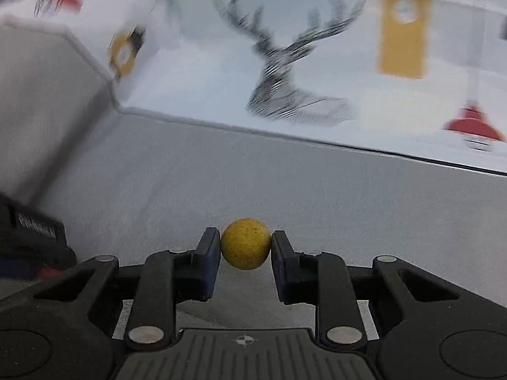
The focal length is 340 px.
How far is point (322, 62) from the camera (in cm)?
41.0
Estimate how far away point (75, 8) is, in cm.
34.9
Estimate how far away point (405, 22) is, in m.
0.365
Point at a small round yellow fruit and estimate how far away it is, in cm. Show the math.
Location: (245, 242)
Opposite edges: (246, 217), (246, 270)
Apparent size = 270 - 217 = 53 px
Physical size ~ 2.2 cm
Depth = focal length * physical size / apparent size = 340 * 2.2 / 53 = 14.1 cm
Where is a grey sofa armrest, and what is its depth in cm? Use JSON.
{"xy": [2, 101], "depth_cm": 25.9}
